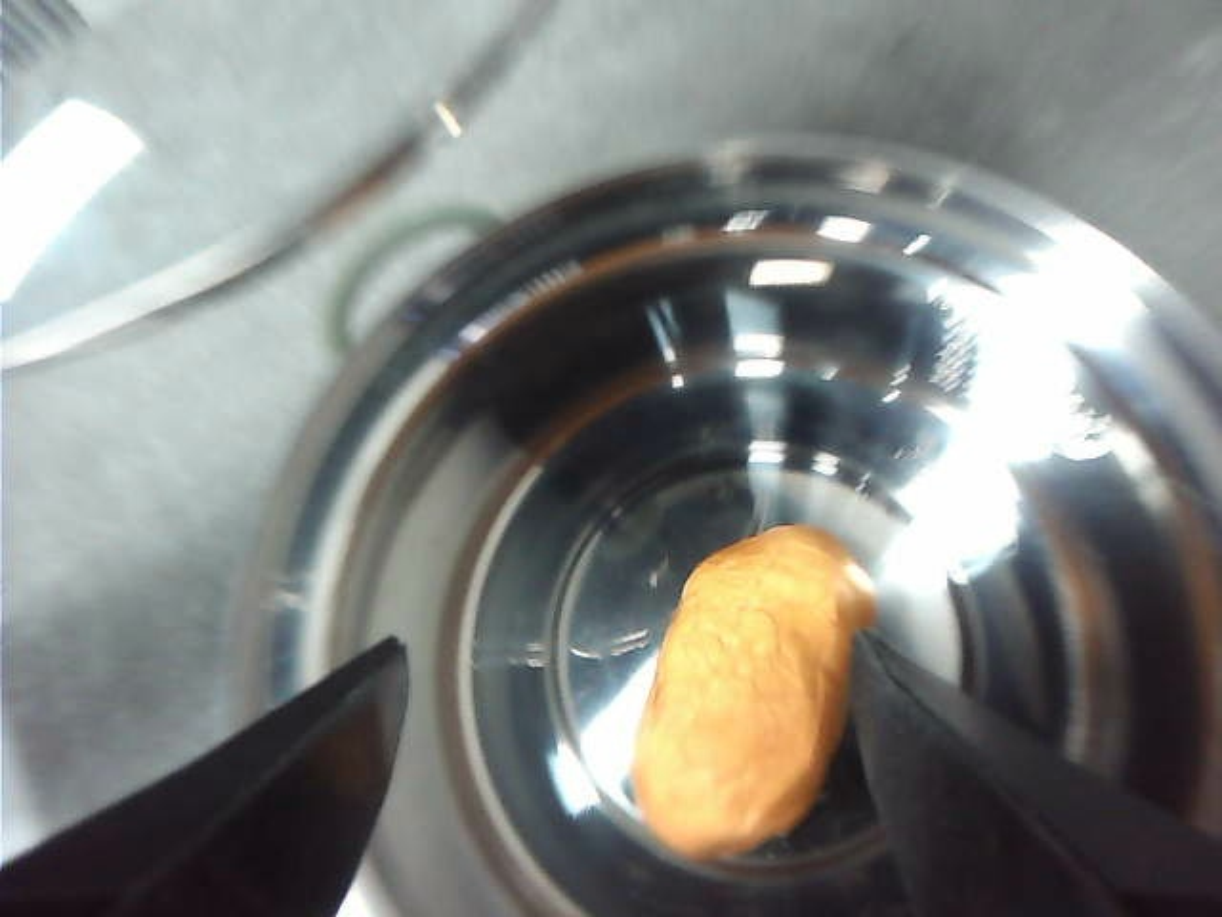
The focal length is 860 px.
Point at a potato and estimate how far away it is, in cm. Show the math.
Position in the image: (745, 711)
Edge pixels: (705, 857), (797, 526)
Size in pixels = √((797 − 705)² + (857 − 526)²) = 344 px
Real size ≈ 8.6 cm
Distance from the camera = focal length × real size ÷ size in pixels = 860 × 8.6 ÷ 344 = 21.5 cm
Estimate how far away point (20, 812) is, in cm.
35.1
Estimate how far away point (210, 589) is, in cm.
36.7
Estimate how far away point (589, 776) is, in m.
0.277
